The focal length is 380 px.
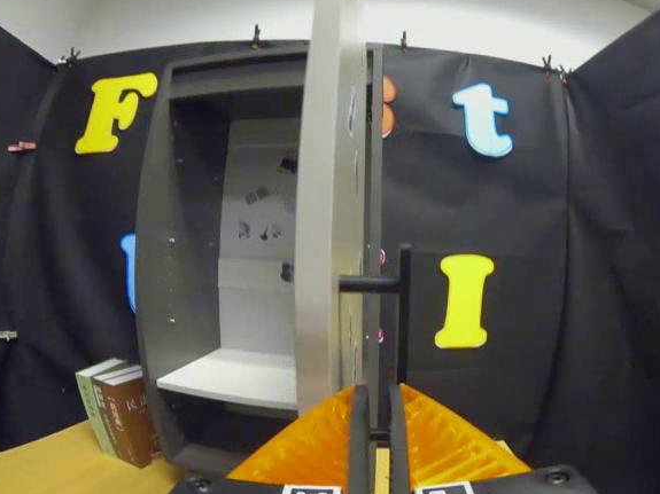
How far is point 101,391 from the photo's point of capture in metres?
0.508

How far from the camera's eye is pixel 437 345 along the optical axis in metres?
0.855

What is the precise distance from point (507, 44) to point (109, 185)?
4.900 feet

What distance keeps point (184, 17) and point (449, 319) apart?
1.458 m

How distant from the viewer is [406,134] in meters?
0.867

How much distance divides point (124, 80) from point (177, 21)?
1.197ft

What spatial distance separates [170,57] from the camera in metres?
0.980

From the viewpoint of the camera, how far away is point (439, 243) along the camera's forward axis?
861mm

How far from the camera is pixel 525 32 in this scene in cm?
112.0

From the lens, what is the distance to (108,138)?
0.967 m

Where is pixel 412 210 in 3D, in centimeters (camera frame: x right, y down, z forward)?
(19.3, -9.8, 86.3)

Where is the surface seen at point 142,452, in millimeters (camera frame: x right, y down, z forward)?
(-346, 417, 511)

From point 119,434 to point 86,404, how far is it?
0.085 metres

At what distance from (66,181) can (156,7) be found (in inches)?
33.86

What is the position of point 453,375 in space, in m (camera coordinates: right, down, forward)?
(0.296, 0.370, 0.846)

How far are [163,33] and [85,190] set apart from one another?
0.705 m

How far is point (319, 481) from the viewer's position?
0.075 m

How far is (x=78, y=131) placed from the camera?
97.0 cm
